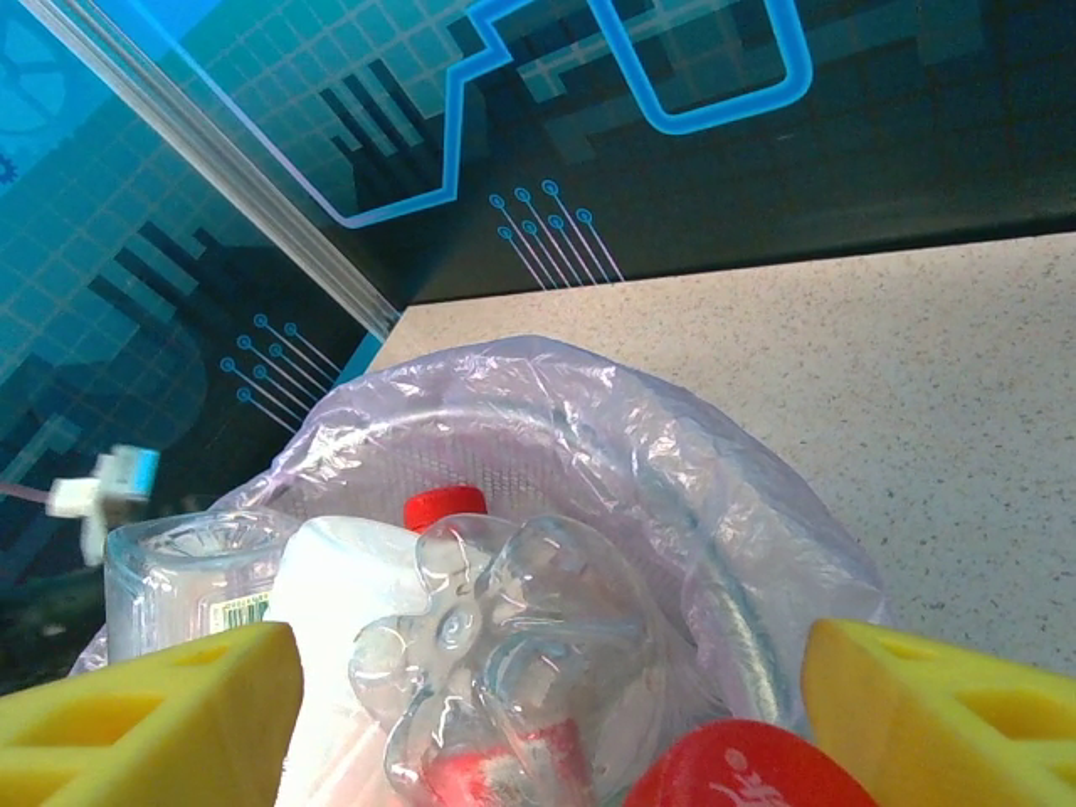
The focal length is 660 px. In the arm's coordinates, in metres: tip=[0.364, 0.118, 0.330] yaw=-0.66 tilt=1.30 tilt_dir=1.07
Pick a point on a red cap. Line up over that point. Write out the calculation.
Red cap: at (431, 505)
Where the gripper would land: below the picture
Gap right in the picture ≈ -0.081 m
Gap up in the picture ≈ 0.098 m
Picture right, in the arm's axes = (cos(yaw), sin(yaw)) = (cos(-0.66), sin(-0.66)) = (0.790, -0.613)
Picture up, in the arm's axes = (-sin(yaw), cos(yaw)) = (0.613, 0.790)
Move = gap right · picture right + gap up · picture up = -0.081 · (0.790, -0.613) + 0.098 · (0.613, 0.790) = (-0.004, 0.127) m
Target = tip + move = (0.364, 0.118) + (-0.004, 0.127) = (0.360, 0.245) m
Distance to move = √((-0.004)² + 0.127²) = 0.127 m
Lined up before the move (within 0.02 m)? 0.127 ≥ 0.02, so no
